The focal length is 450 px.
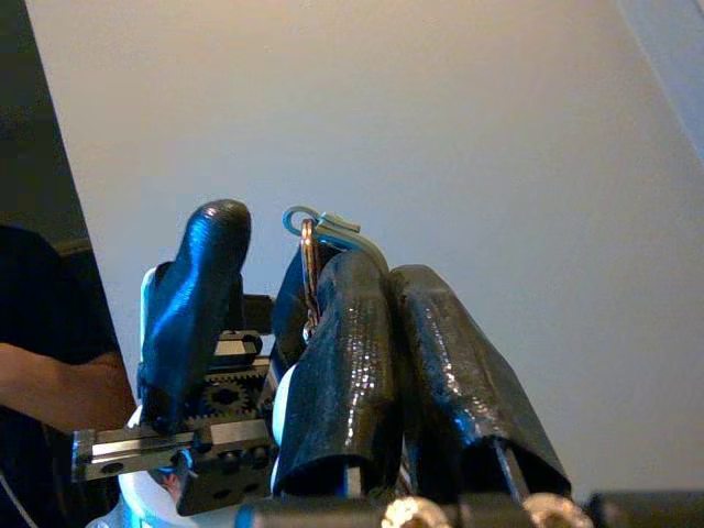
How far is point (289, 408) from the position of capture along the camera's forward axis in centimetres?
6.4

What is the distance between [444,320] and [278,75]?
1.610 ft

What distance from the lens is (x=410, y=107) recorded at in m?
0.523

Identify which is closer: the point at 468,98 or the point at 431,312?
the point at 431,312

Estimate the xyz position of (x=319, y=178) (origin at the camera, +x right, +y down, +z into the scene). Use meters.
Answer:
(-0.036, -0.088, 0.494)

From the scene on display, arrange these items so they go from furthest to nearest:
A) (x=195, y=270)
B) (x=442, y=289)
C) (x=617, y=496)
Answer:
(x=195, y=270)
(x=442, y=289)
(x=617, y=496)

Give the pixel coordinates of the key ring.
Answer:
(310, 259)

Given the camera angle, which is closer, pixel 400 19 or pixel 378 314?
pixel 378 314

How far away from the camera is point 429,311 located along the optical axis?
71 mm

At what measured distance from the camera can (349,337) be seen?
6.6cm

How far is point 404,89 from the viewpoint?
52.3 centimetres

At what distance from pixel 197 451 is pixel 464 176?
457mm

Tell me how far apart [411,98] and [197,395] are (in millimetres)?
470

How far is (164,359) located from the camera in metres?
0.119

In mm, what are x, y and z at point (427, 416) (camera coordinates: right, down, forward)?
(10, 22, 61)

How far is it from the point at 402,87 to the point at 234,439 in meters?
0.478

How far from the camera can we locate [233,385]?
14.1 cm

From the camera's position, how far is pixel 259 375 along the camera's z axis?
0.144 metres
